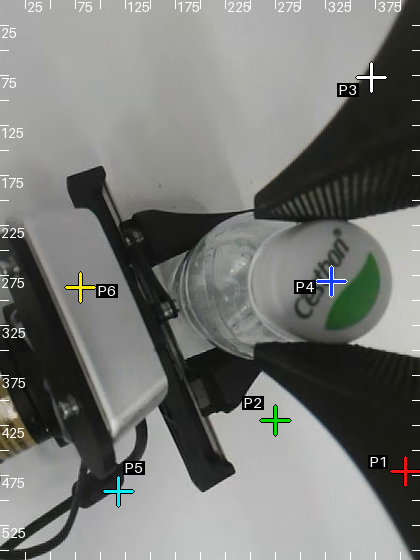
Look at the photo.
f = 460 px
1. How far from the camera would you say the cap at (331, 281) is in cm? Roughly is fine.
10 cm.
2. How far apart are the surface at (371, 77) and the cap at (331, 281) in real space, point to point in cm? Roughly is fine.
4 cm.
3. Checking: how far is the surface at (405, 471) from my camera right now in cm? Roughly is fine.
6 cm.
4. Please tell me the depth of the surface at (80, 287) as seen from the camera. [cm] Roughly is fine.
12 cm.
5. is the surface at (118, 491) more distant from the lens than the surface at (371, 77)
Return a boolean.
True
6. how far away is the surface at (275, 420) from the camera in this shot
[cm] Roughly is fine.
28 cm.
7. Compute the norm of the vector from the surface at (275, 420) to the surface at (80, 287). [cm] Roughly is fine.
20 cm.
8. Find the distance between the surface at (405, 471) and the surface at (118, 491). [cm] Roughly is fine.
24 cm.
